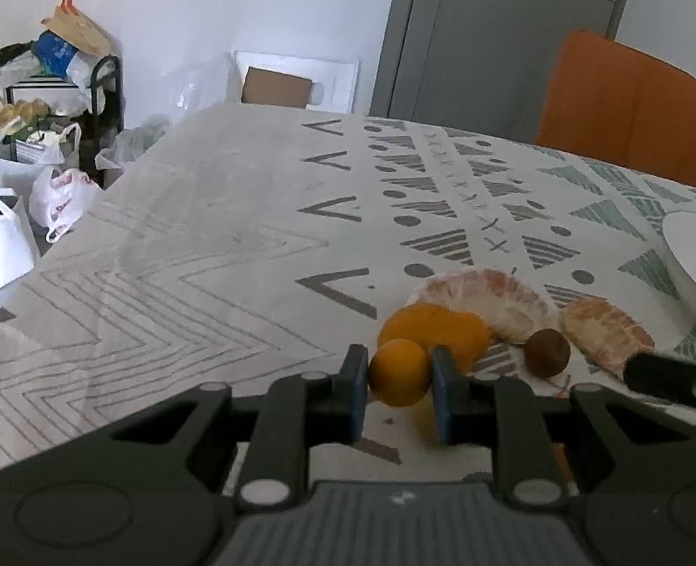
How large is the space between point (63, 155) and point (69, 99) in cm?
28.5

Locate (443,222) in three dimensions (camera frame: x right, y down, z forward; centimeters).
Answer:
(6.7, -4.3, 32.1)

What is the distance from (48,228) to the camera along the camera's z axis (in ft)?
4.246

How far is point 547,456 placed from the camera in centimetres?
6.8

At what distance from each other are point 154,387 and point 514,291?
0.195 meters

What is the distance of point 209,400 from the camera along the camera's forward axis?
0.093 meters

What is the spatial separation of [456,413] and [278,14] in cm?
168.2

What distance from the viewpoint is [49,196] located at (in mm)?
1223

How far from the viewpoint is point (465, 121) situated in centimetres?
167.0

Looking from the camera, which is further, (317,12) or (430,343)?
(317,12)

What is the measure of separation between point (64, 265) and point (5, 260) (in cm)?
122.2

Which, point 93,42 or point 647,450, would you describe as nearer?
point 647,450

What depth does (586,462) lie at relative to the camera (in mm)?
77

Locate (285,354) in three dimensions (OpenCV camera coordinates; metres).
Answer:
(-0.030, 0.034, 0.217)

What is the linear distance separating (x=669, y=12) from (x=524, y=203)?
143.3cm

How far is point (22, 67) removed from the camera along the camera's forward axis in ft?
4.307

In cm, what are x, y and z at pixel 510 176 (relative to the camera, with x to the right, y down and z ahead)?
(15.5, -10.2, 41.9)

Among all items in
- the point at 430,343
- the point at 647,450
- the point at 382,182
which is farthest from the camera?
the point at 382,182

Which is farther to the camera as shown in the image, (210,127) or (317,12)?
(317,12)

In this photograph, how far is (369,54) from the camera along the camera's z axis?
1.535 m

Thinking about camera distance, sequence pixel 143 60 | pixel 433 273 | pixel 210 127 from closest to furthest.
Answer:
pixel 433 273
pixel 210 127
pixel 143 60

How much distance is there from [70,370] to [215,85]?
1.454 meters

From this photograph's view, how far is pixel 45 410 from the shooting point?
0.545 feet
